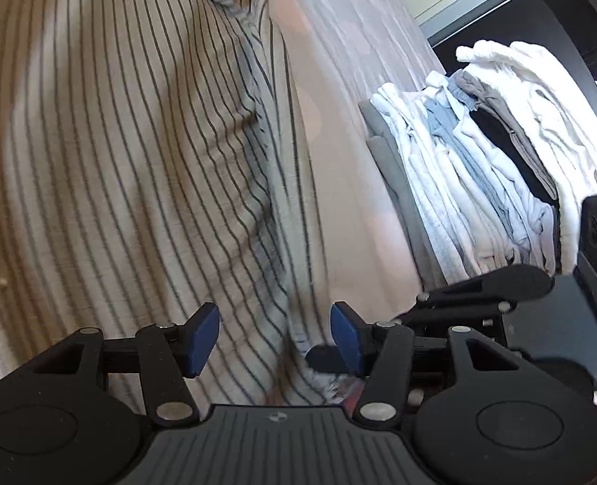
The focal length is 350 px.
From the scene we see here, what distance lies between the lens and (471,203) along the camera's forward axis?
34.8cm

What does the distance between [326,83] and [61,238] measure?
1.110ft

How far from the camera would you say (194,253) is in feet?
0.737

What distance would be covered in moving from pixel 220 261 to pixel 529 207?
30.4 centimetres

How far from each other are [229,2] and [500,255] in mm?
425

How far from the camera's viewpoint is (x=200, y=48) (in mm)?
282

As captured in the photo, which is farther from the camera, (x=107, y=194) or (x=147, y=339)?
(x=107, y=194)

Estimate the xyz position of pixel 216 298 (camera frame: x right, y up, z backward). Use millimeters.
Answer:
(-55, -38, -225)

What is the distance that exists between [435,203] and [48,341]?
379mm

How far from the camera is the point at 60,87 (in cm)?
18.5

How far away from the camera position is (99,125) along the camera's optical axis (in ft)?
0.666

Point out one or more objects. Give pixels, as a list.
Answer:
- dark cupboard [552,24]

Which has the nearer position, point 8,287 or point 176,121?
point 8,287

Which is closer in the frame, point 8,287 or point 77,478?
point 77,478

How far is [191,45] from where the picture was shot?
0.275 meters

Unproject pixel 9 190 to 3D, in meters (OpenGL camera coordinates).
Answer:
(-0.174, 0.030, -0.152)

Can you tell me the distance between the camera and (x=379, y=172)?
39.2 centimetres

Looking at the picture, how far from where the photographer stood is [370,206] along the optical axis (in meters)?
0.361
